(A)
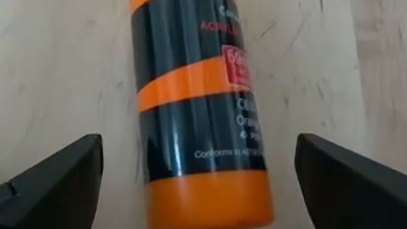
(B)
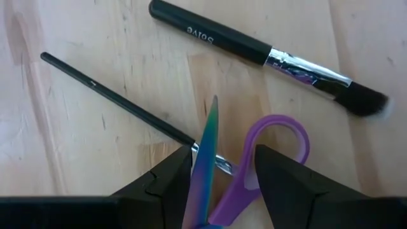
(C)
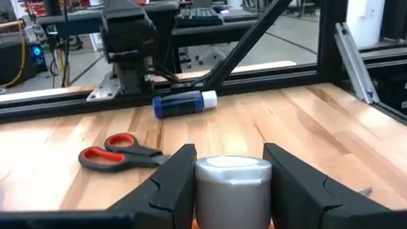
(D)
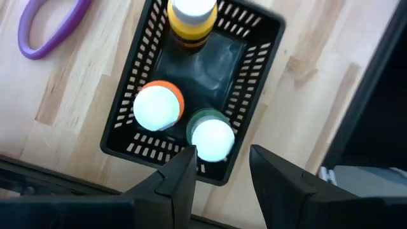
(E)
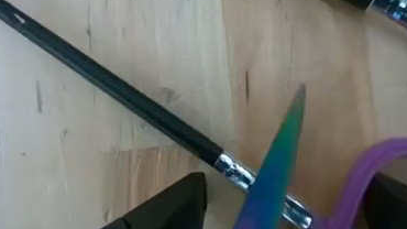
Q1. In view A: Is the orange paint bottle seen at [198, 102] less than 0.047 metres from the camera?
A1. no

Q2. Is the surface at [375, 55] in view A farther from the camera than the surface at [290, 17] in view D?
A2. no

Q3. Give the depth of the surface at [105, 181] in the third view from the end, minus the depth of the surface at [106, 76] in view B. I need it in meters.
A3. 0.165

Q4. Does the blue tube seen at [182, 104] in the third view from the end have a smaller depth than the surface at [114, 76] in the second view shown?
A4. no

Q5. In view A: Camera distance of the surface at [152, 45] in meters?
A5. 0.103

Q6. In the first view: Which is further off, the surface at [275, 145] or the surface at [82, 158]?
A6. surface at [275, 145]

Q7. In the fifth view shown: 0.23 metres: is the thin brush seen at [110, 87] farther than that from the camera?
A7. no

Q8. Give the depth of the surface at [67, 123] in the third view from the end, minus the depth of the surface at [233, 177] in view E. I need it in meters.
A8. 0.339

